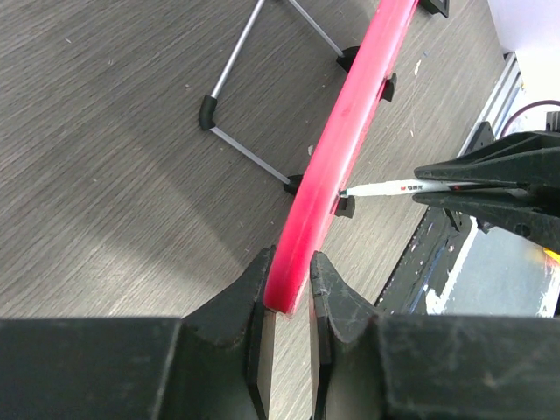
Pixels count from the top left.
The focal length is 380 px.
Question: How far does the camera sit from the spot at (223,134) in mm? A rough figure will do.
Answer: 299

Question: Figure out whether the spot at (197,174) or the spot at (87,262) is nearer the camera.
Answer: spot at (87,262)

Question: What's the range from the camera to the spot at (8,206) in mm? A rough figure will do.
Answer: 216

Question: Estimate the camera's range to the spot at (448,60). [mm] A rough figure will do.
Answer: 540

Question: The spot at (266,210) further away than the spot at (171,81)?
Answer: yes

